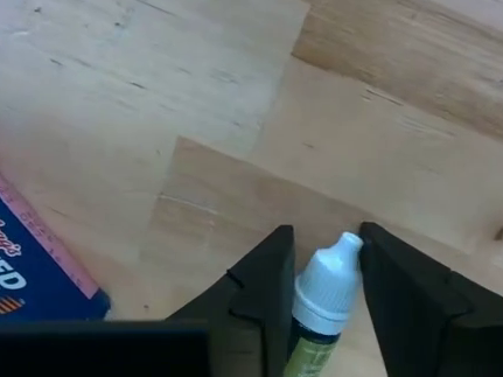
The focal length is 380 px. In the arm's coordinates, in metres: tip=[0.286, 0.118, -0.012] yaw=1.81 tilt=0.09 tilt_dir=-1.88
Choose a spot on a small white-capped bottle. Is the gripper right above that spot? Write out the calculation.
Small white-capped bottle: at (325, 290)
Where the gripper would land: (336, 244)
Error right in the picture ~ -0.003 m
Error up in the picture ~ -0.005 m
Picture right, in the arm's axes = (cos(yaw), sin(yaw)) = (cos(1.81), sin(1.81)) = (-0.237, 0.972)
Picture up, in the arm's axes = (-sin(yaw), cos(yaw)) = (-0.972, -0.237)
Move = error right * picture right + error up * picture up = -0.003 * (-0.237, 0.972) + (-0.005) * (-0.972, -0.237) = (0.006, -0.002) m
New position = tip + move = (0.286, 0.118) + (0.006, -0.002) = (0.292, 0.116) m
Distance to move = sqrt(0.006**2 + (-0.002)**2) = 0.006 m
Lined up (within 0.02 m)? 0.006 < 0.02, so yes
